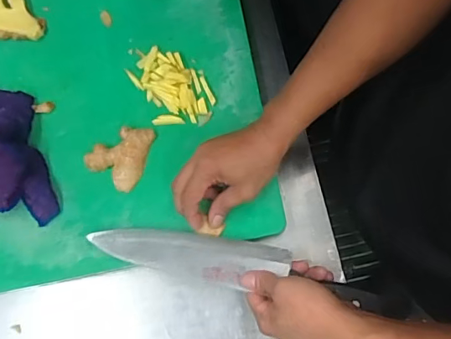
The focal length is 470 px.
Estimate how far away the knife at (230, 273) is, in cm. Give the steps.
Edges: (87, 241), (403, 299)
Real size across the line of sight ~ 32.4 cm
Apparent size = sqrt((403 - 87)**2 + (299 - 241)**2) = 321 px
Depth = focal length * real size / apparent size = 470 * 32.4 / 321 = 47.4 cm
